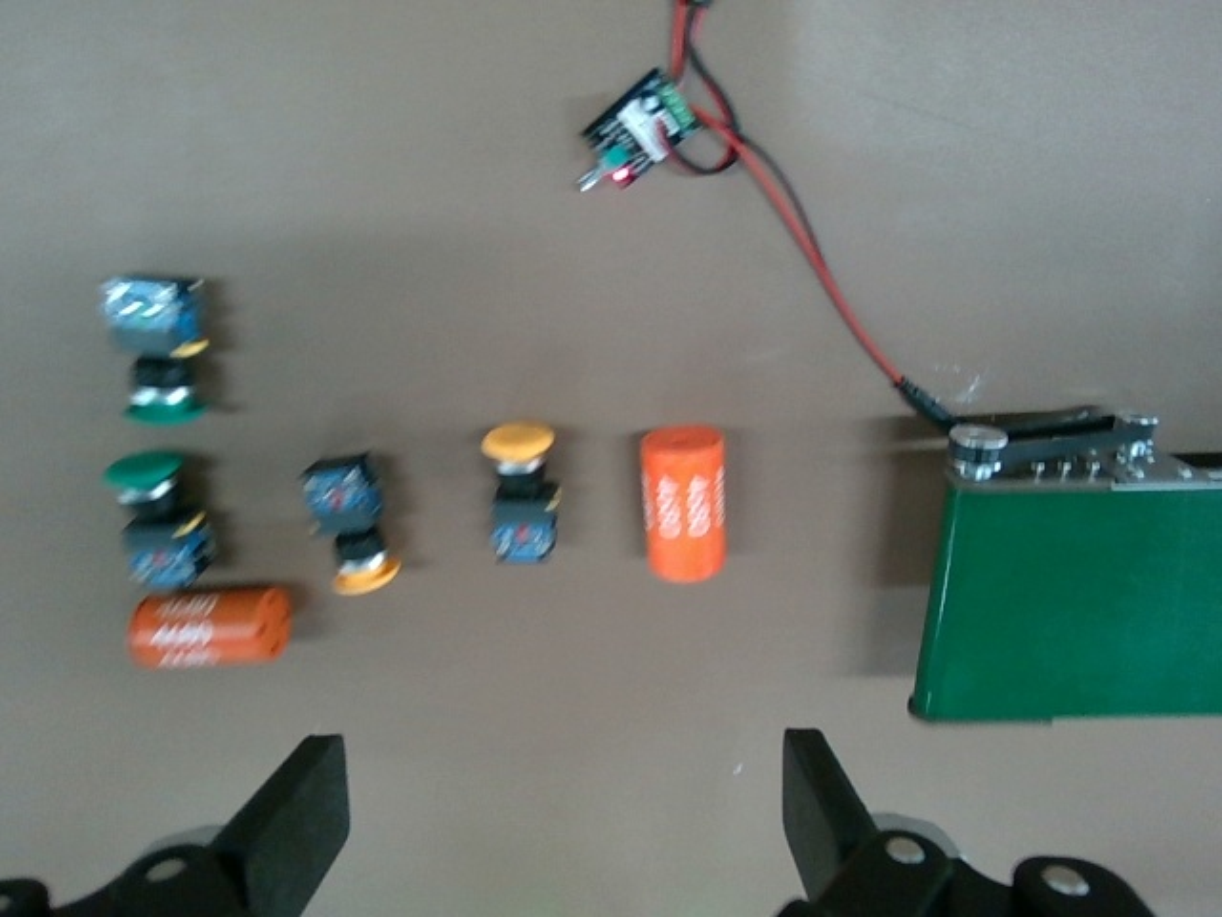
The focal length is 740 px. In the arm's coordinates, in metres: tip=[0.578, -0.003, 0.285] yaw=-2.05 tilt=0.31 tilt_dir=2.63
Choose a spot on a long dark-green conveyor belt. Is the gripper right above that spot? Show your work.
Long dark-green conveyor belt: at (1070, 593)
Going straight down, the gripper lands at: (603, 380)
Error right in the picture ~ 0.257 m
Error up in the picture ~ -0.106 m
Picture right, in the arm's axes = (cos(yaw), sin(yaw)) = (cos(-2.05), sin(-2.05)) = (-0.461, -0.887)
Picture up, in the arm's axes = (-sin(yaw), cos(yaw)) = (0.887, -0.461)
Move = error right * picture right + error up * picture up = 0.257 * (-0.461, -0.887) + (-0.106) * (0.887, -0.461) = (-0.212, -0.179) m
New position = tip + move = (0.578, -0.003) + (-0.212, -0.179) = (0.366, -0.182) m
Length of the move = sqrt((-0.212)**2 + (-0.179)**2) = 0.277 m
Lined up (within 0.02 m)? 0.277 >= 0.02, so no
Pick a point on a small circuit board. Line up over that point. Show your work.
Small circuit board: at (640, 125)
Going straight down, the gripper lands at: (603, 380)
Error right in the picture ~ 0.022 m
Error up in the picture ~ 0.135 m
Picture right, in the arm's axes = (cos(yaw), sin(yaw)) = (cos(-2.05), sin(-2.05)) = (-0.461, -0.887)
Picture up, in the arm's axes = (-sin(yaw), cos(yaw)) = (0.887, -0.461)
Move = error right * picture right + error up * picture up = 0.022 * (-0.461, -0.887) + 0.135 * (0.887, -0.461) = (0.110, -0.082) m
New position = tip + move = (0.578, -0.003) + (0.110, -0.082) = (0.688, -0.085) m
Length of the move = sqrt(0.110**2 + (-0.082)**2) = 0.137 m
Lined up already (within 0.02 m)? 0.137 >= 0.02, so no
